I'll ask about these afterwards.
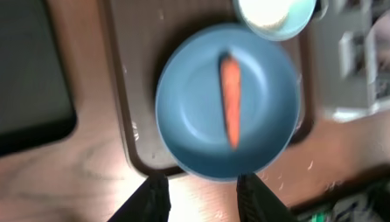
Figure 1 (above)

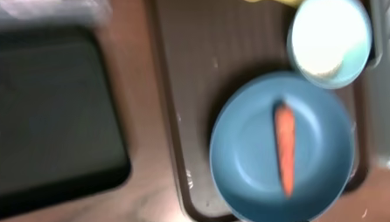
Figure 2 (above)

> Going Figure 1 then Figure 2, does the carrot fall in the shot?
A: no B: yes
B
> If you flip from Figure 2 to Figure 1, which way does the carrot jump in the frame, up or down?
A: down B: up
B
